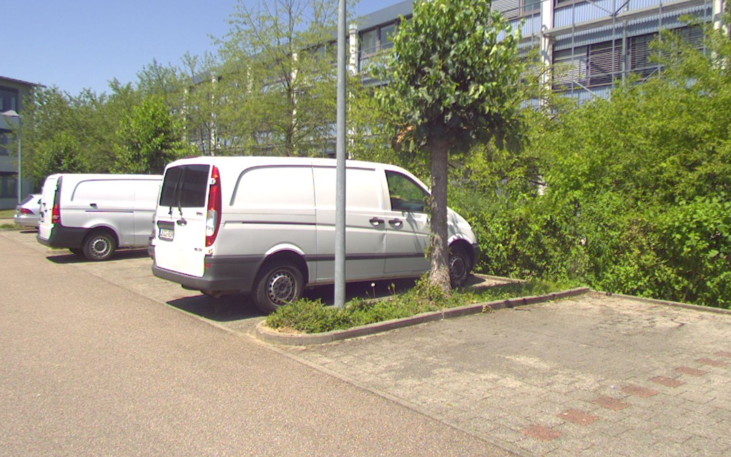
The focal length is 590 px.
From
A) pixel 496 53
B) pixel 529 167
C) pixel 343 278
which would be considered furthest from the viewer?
pixel 529 167

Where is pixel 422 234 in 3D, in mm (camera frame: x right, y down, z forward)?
(811, 74, 8497)

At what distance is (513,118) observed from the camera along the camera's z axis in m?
7.33

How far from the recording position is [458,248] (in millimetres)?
7263

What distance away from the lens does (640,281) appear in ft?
27.0

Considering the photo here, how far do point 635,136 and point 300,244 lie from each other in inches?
214

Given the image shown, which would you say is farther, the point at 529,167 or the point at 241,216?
the point at 529,167

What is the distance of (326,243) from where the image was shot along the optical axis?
736cm

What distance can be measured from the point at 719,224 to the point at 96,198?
11.4 metres

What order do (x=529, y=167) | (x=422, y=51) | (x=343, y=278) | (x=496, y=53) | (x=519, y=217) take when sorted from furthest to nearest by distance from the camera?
(x=529, y=167), (x=519, y=217), (x=343, y=278), (x=422, y=51), (x=496, y=53)

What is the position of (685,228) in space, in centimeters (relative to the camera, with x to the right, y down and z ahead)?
(413, -1, 778)

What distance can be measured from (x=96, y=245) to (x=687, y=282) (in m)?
11.0

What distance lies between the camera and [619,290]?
860cm

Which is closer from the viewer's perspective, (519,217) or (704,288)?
(704,288)

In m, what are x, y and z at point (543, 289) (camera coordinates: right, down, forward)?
(2.40, 0.79, 8.12)

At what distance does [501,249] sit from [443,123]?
3.75 metres

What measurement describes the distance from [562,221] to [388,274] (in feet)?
10.2

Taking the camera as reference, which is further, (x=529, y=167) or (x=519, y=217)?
(x=529, y=167)

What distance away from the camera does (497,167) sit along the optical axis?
43.7 feet

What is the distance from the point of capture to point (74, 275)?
1071 centimetres

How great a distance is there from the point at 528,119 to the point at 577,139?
4.74 meters

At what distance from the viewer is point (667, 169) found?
8827 millimetres

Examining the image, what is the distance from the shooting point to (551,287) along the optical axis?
321 inches
